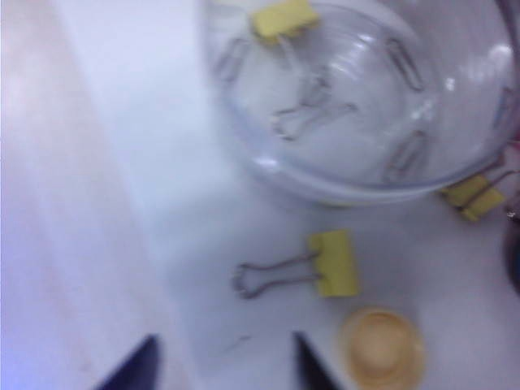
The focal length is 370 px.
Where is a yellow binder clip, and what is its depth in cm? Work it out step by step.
Location: (331, 253)
Opposite edges: (232, 281), (354, 261)
Apparent size = √((354 − 232)² + (281 − 261)²) = 124 px
Physical size ≈ 5.1 cm
Distance = focal length × physical size ÷ apparent size = 370 × 5.1 ÷ 124 = 15.2 cm
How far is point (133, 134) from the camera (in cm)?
15.7
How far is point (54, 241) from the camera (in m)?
0.20
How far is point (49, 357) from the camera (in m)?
0.19
